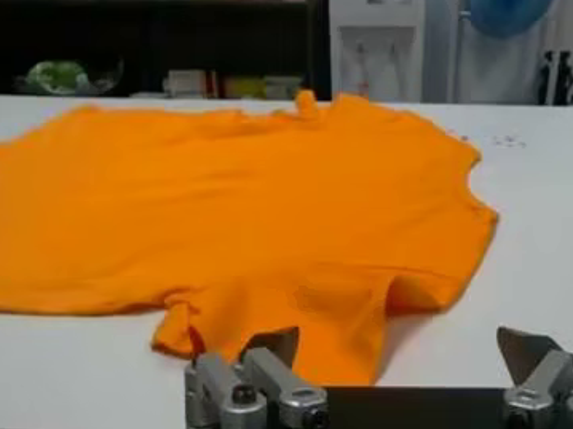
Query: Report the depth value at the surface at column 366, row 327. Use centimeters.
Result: Roughly 30.3 cm
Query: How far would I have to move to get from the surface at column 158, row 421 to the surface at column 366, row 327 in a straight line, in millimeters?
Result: Roughly 119 mm
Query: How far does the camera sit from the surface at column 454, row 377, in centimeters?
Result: Roughly 27.6 cm
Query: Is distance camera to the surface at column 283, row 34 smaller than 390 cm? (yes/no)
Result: Yes
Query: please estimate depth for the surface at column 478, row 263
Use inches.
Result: Roughly 14.4 in
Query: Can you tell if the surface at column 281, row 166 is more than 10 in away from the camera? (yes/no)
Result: Yes
